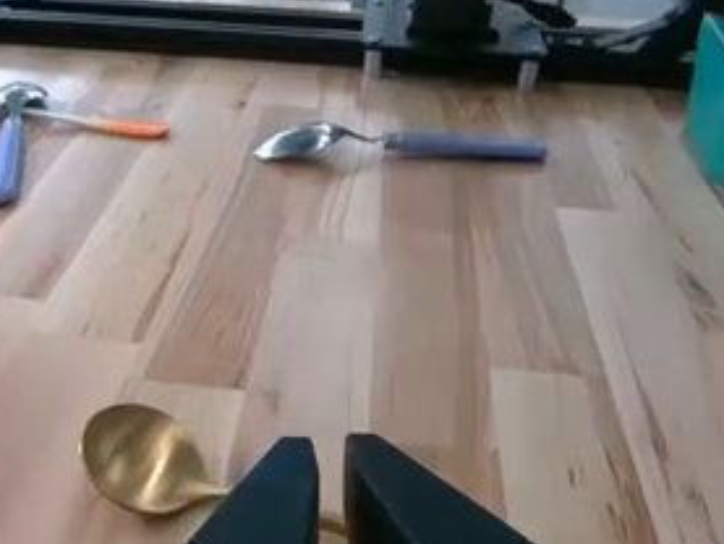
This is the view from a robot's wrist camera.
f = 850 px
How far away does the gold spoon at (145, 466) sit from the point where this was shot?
25.4 centimeters
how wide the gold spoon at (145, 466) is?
3.2 centimeters
